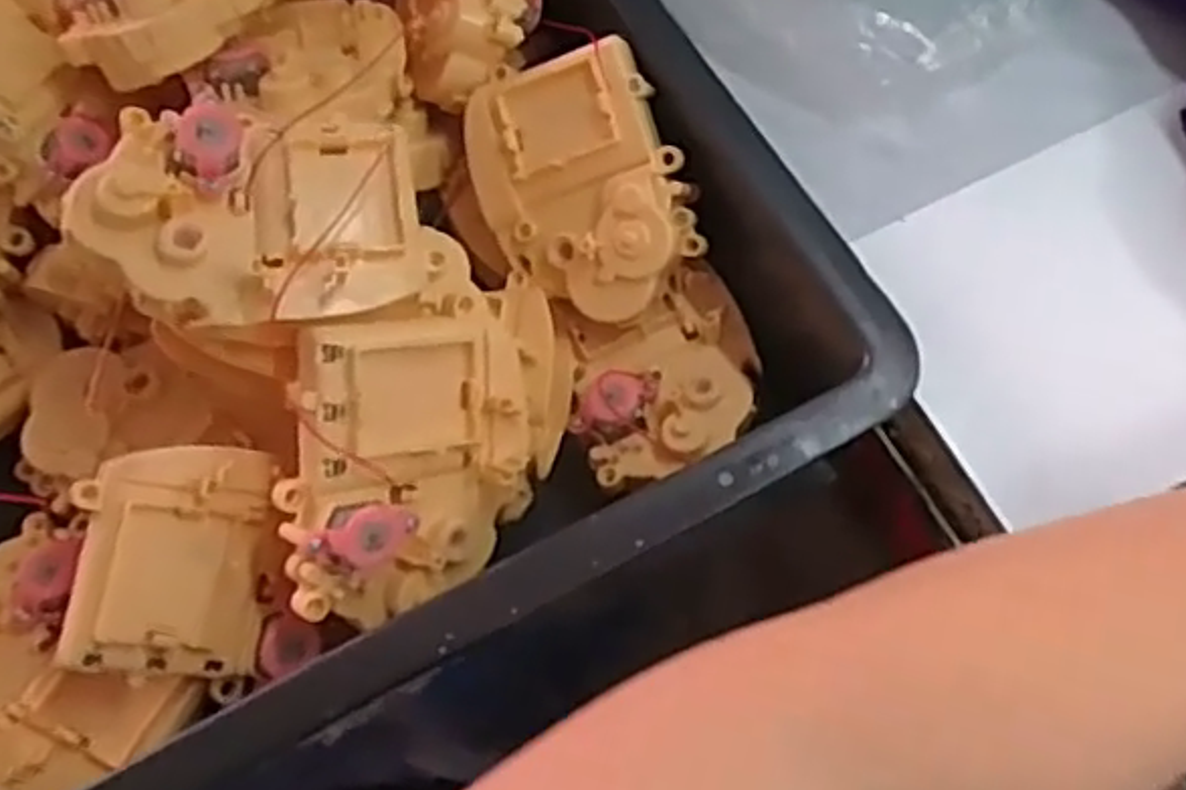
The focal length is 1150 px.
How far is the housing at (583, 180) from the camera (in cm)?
41.7
